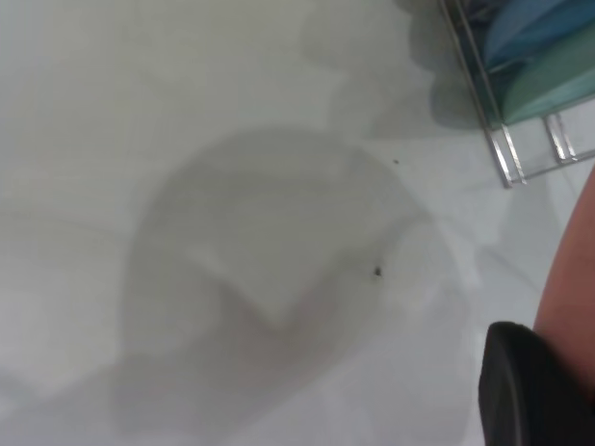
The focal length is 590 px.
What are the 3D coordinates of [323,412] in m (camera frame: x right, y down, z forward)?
(0.011, 0.081, 0.252)

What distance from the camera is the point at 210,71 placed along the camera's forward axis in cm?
24.5

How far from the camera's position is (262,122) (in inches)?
10.15

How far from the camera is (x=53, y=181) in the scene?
0.643 feet

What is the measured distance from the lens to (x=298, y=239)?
26.0cm

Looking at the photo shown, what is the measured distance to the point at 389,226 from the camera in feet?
0.985

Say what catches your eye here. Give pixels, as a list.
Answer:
- plate (579,283)

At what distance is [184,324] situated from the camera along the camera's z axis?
0.710 feet

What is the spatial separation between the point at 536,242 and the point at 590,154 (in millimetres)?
123

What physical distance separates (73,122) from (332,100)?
129mm

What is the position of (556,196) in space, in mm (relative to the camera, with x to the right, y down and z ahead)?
(186, -19, 424)

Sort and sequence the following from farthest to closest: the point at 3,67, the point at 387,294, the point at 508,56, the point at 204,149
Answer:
1. the point at 508,56
2. the point at 387,294
3. the point at 204,149
4. the point at 3,67

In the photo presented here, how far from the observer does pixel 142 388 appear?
0.664 feet

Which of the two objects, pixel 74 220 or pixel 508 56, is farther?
pixel 508 56

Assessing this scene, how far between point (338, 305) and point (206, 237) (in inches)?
2.91

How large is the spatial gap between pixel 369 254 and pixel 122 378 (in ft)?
0.438

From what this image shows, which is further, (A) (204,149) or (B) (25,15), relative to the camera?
(A) (204,149)

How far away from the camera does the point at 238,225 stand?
0.240m
